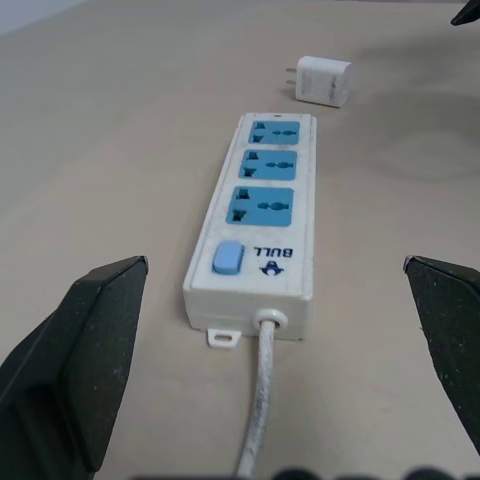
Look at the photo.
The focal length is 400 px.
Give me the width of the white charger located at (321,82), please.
4.6cm.

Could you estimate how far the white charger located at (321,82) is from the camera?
33.0cm.

